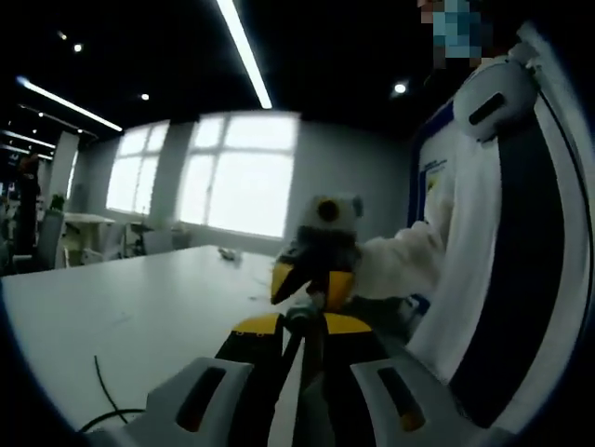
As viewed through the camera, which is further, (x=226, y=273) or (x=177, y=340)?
(x=226, y=273)

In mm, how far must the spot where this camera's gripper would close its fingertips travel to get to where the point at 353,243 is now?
146

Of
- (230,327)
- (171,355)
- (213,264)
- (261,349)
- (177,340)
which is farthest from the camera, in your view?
(213,264)

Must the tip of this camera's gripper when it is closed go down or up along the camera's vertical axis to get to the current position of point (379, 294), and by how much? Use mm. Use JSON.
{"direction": "down", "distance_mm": 79}

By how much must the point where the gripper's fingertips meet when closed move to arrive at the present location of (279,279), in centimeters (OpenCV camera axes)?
(-2.3, -0.8, 6.1)

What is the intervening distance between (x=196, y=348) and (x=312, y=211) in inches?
19.53

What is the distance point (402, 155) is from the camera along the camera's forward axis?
2.323 m

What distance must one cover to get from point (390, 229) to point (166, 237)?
2495 millimetres

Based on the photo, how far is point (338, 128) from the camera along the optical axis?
236.3 centimetres

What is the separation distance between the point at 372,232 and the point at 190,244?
2.516m

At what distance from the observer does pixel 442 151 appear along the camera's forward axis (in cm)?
152.3

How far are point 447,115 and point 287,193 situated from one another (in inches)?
83.92

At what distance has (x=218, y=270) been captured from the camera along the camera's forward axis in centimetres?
122.0

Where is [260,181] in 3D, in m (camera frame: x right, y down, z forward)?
(-0.515, -0.572, 2.473)

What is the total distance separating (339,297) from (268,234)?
2378 mm

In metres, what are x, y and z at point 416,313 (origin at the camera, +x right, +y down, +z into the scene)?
(1.008, 0.761, 1.362)

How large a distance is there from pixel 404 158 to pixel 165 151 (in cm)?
364.7

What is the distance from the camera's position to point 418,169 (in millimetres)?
2035

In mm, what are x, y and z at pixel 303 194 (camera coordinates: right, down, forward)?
(38, -384, 2411)

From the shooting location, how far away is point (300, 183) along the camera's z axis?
241.1cm

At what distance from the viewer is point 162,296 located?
0.636m

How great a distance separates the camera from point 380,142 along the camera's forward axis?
233.4 centimetres

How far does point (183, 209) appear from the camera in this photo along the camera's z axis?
8.316 ft

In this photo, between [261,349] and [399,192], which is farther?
[399,192]

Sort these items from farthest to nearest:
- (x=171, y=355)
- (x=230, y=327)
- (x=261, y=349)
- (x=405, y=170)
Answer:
1. (x=405, y=170)
2. (x=230, y=327)
3. (x=171, y=355)
4. (x=261, y=349)

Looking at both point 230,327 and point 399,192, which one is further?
point 399,192

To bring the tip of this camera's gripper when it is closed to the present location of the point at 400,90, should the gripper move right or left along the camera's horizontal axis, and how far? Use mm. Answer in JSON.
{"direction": "right", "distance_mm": 1049}
